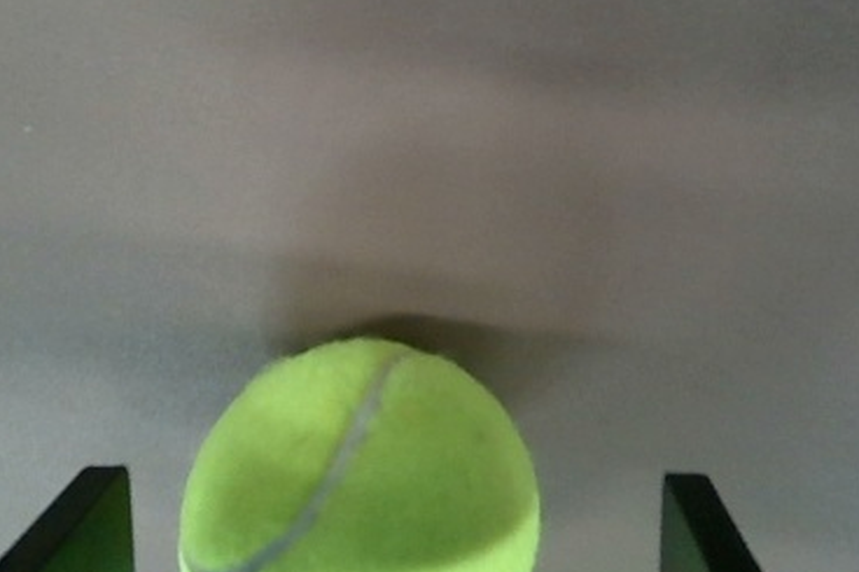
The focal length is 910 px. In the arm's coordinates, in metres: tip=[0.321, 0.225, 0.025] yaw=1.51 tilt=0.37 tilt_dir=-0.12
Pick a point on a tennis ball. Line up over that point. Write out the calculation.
Tennis ball: pixel (360, 533)
Where the gripper would land: (403, 491)
Offset right in the image ≈ -0.005 m
Offset up in the image ≈ 0.014 m, after correcting for the viewing angle (in raw pixels, the point is below the landing spot)
Image right, in the arm's axes = (cos(yaw), sin(yaw)) = (cos(1.51), sin(1.51)) = (0.061, 0.998)
Image up, in the arm's axes = (-sin(yaw), cos(yaw)) = (-0.998, 0.061)
Move = offset right × image right + offset up × image up = -0.005 × (0.061, 0.998) + 0.014 × (-0.998, 0.061) = (-0.014, -0.004) m
Goal = tip + move = (0.321, 0.225) + (-0.014, -0.004) = (0.307, 0.221) m
Distance to move = √((-0.014)² + (-0.004)²) = 0.015 m
Already lined up (within 0.02 m)? 0.015 < 0.02, so yes
